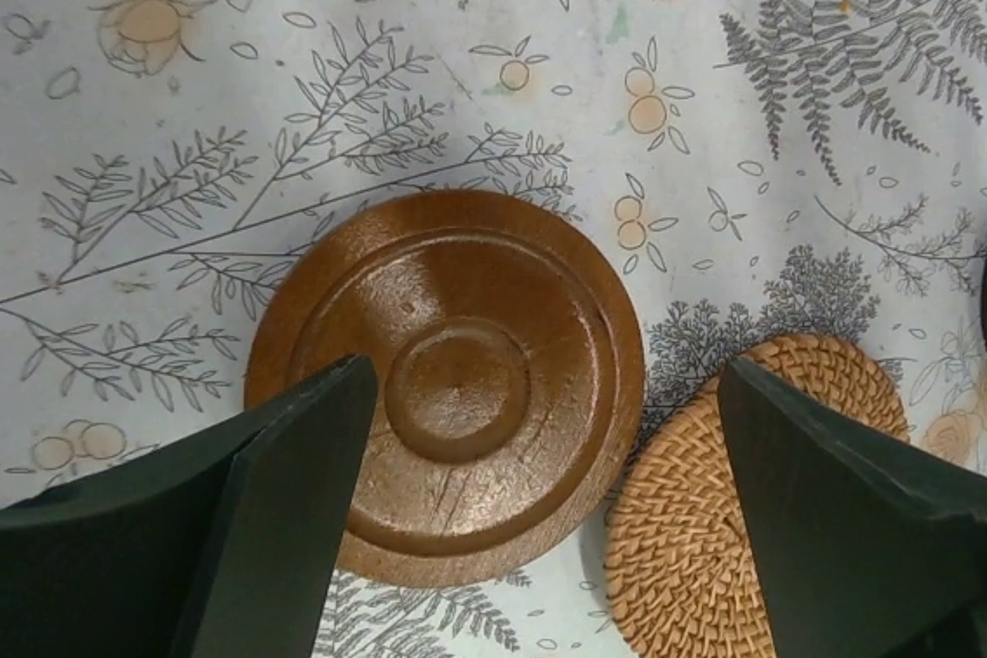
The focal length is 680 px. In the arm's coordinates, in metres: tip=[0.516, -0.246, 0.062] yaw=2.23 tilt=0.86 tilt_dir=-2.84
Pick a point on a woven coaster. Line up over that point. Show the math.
Woven coaster: at (683, 578)
Going straight down, the gripper lands at: (492, 339)
Error right in the image ≈ 0.059 m
Error up in the image ≈ -0.079 m
Image right, in the arm's axes = (cos(yaw), sin(yaw)) = (cos(2.23), sin(2.23)) = (-0.612, 0.790)
Image up, in the arm's axes = (-sin(yaw), cos(yaw)) = (-0.790, -0.612)
Move = error right · image right + error up · image up = 0.059 · (-0.612, 0.790) + (-0.079) · (-0.790, -0.612) = (0.026, 0.095) m
Target = tip + move = (0.516, -0.246) + (0.026, 0.095) = (0.542, -0.151) m
Distance to move = √(0.026² + 0.095²) = 0.098 m
Lined up already (within 0.02 m)? 0.098 ≥ 0.02, so no
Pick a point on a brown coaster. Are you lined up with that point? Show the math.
Brown coaster: at (490, 315)
Going straight down, the gripper lands at: (492, 339)
Error right in the image ≈ -0.001 m
Error up in the image ≈ 0.007 m
Image right, in the arm's axes = (cos(yaw), sin(yaw)) = (cos(2.23), sin(2.23)) = (-0.612, 0.790)
Image up, in the arm's axes = (-sin(yaw), cos(yaw)) = (-0.790, -0.612)
Move = error right · image right + error up · image up = -0.001 · (-0.612, 0.790) + 0.007 · (-0.790, -0.612) = (-0.005, -0.005) m
Target = tip + move = (0.516, -0.246) + (-0.005, -0.005) = (0.511, -0.251) m
Distance to move = √((-0.005)² + (-0.005)²) = 0.007 m
Lined up (within 0.02 m)? 0.007 < 0.02, so yes
